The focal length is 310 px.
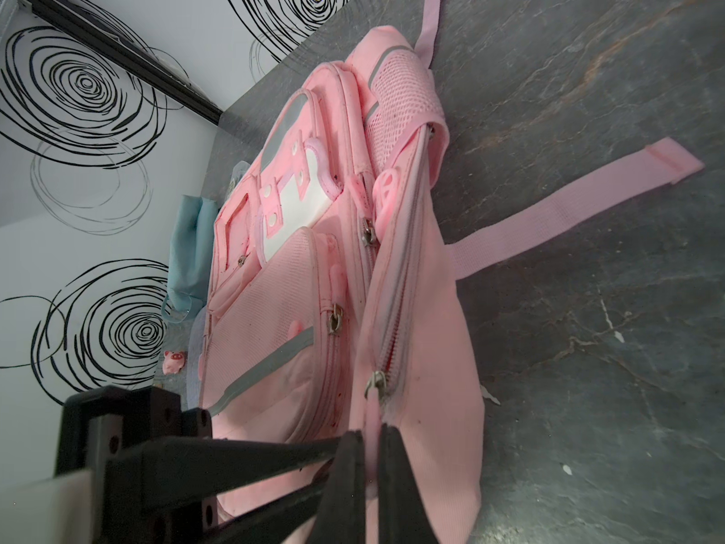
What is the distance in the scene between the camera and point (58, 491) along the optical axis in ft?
0.319

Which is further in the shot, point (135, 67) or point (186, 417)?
point (135, 67)

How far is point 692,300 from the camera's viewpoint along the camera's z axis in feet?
0.508

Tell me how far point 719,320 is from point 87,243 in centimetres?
90.2

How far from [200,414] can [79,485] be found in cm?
6.4

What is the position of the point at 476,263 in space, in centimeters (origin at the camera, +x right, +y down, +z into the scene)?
(9.0, -0.6, 23.7)

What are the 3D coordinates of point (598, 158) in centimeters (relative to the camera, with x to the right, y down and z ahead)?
(15.8, -7.1, 19.9)

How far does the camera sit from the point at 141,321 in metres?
0.701

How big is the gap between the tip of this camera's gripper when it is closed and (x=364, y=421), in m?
0.008

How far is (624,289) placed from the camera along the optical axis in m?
0.174

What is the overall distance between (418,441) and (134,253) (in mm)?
792

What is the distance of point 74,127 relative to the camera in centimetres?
63.9

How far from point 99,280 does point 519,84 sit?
0.812 meters

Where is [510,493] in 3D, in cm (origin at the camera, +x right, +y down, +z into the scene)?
(9.3, 12.9, 18.8)

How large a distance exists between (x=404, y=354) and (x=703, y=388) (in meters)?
0.153

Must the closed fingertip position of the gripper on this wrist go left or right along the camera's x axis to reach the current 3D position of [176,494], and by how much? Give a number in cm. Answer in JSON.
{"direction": "left", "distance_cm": 6.3}

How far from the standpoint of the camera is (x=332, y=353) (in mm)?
175

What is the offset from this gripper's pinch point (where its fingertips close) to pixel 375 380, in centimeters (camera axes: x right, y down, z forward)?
(0.4, -1.2, 1.8)

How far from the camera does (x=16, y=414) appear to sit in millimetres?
560

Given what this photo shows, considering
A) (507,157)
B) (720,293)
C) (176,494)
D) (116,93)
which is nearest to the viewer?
(176,494)

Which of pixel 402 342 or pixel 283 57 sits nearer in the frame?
pixel 402 342

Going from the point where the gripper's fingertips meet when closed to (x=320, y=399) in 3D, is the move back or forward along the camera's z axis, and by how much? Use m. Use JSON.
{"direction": "forward", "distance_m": 0.077}

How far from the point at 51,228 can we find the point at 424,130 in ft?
2.545

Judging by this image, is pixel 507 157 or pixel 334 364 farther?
pixel 507 157

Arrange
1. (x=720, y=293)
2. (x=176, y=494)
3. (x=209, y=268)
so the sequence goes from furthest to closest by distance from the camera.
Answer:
(x=209, y=268), (x=720, y=293), (x=176, y=494)

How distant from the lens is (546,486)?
17.7 centimetres

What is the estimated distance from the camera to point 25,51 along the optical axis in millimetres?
594
